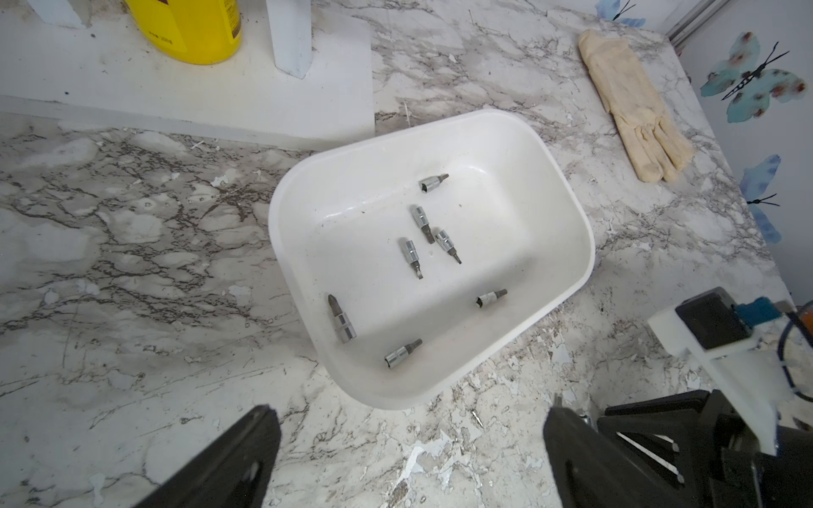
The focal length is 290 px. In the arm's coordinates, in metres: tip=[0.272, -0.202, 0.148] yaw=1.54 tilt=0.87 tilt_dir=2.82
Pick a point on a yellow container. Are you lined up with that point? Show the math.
Yellow container: at (193, 28)
Spot straight below the gripper: (368, 400)
Gap right in the image ≈ -0.136 m
Gap up in the image ≈ 0.232 m
Image right, in the arm's axes = (cos(yaw), sin(yaw)) = (cos(1.54), sin(1.54)) = (0.031, 1.000)
Image up, in the arm's axes = (-sin(yaw), cos(yaw)) = (-1.000, 0.031)
Move = gap right × image right + gap up × image up = -0.136 × (0.031, 1.000) + 0.232 × (-1.000, 0.031) = (-0.236, -0.129) m
Target = tip + move = (0.272, -0.202) + (-0.236, -0.129) = (0.036, -0.331) m
Length of the move = √((-0.236)² + (-0.129)²) = 0.269 m
Lined up (within 0.02 m)? 0.269 ≥ 0.02, so no
